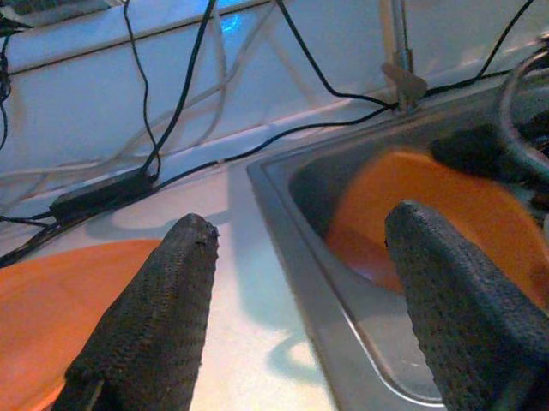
the point at column 176, row 229 camera distance: 3.5 inches
depth of the point at column 47, row 204: 19.7 inches
the point at column 26, row 28 depth: 16.7 inches
